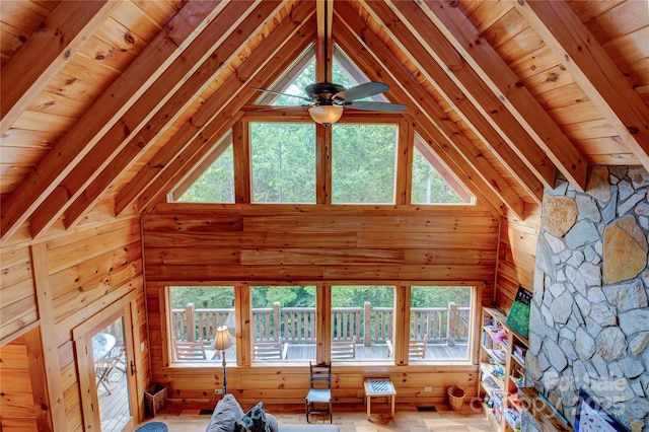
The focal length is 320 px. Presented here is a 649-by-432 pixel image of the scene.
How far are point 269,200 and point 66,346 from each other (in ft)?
9.57

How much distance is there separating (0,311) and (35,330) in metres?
0.48

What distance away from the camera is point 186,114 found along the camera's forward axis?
3850mm

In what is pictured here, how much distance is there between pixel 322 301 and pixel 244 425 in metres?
2.15

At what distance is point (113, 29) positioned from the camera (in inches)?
81.8

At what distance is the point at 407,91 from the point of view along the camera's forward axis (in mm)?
3875

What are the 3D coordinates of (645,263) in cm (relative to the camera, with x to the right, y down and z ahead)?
(249, 37, 251)

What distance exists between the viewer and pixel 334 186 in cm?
491

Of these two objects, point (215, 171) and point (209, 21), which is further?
point (215, 171)

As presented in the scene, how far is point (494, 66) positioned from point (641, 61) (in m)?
0.85

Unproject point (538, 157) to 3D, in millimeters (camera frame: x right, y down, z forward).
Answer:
(2149, -584, 3236)

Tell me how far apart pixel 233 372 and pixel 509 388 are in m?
4.01

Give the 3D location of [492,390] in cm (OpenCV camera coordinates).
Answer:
(244, 255, 470)

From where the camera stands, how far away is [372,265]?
16.6 feet

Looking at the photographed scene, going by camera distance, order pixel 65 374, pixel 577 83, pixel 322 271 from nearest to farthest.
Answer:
pixel 577 83 < pixel 65 374 < pixel 322 271

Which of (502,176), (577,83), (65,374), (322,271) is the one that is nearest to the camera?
(577,83)

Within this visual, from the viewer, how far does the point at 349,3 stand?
144 inches

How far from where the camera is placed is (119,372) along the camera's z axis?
468 centimetres

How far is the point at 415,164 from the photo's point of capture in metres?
4.91

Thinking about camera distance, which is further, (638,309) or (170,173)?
(170,173)

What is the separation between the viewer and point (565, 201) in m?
3.28

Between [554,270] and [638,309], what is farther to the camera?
[554,270]

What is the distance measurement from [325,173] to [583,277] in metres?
3.26
